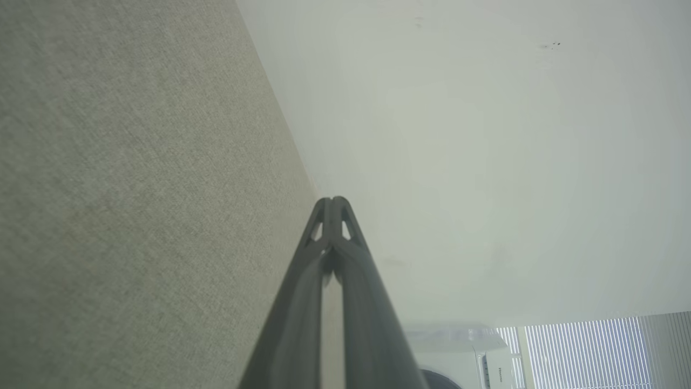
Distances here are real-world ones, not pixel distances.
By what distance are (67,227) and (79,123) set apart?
4.9cm

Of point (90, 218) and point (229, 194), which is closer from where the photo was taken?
point (90, 218)

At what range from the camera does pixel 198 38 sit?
0.670ft

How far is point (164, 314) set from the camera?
15.3cm

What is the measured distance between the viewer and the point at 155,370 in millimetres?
143

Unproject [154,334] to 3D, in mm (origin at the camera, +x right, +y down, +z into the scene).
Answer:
(-110, 86, 146)

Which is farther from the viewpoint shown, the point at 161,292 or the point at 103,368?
the point at 161,292

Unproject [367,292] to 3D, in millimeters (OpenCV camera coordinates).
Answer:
(5, 27, 66)

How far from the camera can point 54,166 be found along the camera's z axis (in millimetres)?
109

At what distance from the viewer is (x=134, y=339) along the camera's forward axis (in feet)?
0.442

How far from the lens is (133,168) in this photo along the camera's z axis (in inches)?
5.67

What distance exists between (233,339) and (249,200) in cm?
11.5

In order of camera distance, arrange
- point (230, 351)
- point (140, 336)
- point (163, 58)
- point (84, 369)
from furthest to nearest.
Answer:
point (230, 351), point (163, 58), point (140, 336), point (84, 369)

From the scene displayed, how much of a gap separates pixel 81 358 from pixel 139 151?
0.106 meters

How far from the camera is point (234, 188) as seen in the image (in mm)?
226

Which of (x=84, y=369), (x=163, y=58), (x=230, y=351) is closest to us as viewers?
(x=84, y=369)

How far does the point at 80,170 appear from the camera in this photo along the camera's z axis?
11.9cm

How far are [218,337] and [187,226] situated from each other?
87mm

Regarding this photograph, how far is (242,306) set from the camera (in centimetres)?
21.7

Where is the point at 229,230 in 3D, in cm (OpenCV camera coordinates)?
(-9.5, 3.6, 21.3)

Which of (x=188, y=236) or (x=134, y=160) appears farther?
(x=188, y=236)
